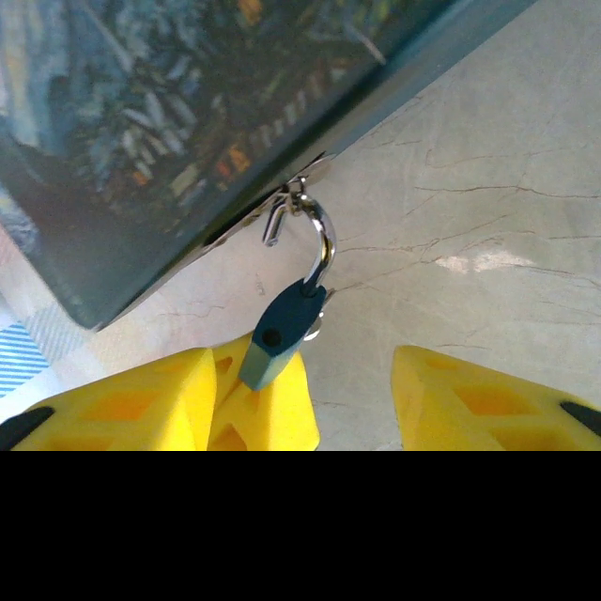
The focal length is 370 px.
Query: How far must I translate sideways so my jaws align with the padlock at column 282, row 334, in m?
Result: 0.005 m to the left.
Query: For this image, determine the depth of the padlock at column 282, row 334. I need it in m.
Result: 0.095 m.
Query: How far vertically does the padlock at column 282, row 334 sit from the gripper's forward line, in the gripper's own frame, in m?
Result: 0.006 m up.
